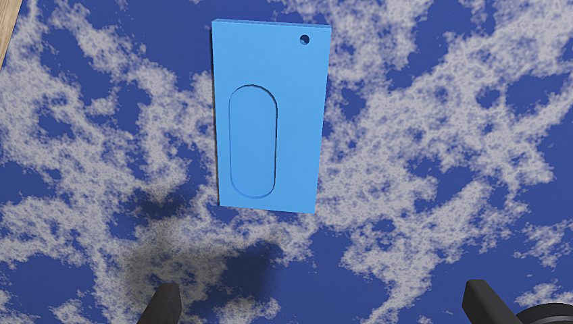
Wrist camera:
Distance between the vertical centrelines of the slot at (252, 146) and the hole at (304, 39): 10.0 centimetres
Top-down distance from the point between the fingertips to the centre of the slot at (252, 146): 7.8 centimetres
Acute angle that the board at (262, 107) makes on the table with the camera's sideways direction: 88°
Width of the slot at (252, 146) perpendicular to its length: 4.2 centimetres
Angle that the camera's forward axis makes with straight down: 28°
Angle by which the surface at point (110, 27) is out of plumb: 90°
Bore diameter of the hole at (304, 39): 0.8 centimetres
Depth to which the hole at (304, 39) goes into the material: 1.0 centimetres
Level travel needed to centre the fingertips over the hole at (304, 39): 4.4 centimetres
